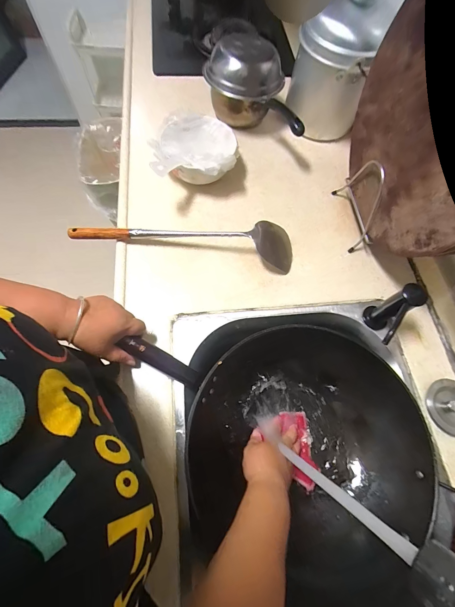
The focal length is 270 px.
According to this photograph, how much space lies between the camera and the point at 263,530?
0.313m

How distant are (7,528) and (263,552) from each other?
10.36 inches

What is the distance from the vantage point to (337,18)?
0.504 m

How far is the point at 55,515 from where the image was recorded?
156 millimetres

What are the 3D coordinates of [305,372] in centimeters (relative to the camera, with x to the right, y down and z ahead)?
(14.7, 13.0, 51.5)

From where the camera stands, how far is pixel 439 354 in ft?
1.614

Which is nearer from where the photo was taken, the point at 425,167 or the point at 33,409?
the point at 33,409

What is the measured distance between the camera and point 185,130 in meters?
0.602

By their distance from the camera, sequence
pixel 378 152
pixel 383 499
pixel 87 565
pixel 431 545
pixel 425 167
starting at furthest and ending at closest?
1. pixel 378 152
2. pixel 383 499
3. pixel 425 167
4. pixel 431 545
5. pixel 87 565

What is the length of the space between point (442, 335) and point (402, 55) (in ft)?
1.517

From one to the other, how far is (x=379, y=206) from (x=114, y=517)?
56.6cm

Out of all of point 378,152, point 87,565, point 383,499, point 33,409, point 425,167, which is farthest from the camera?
point 378,152

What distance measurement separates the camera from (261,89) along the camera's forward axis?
0.626 meters

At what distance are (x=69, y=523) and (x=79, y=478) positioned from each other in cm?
2.7

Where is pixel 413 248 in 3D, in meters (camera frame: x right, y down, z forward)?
(0.287, -0.085, 0.423)

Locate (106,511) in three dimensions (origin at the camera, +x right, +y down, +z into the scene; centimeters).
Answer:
(-7.9, 13.6, 17.9)

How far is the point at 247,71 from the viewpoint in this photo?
0.592 metres

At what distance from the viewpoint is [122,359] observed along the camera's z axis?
408mm

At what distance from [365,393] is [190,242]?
43.0 centimetres

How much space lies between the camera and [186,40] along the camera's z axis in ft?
3.794

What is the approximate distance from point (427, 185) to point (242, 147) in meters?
0.419

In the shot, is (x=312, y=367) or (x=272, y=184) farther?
(x=272, y=184)
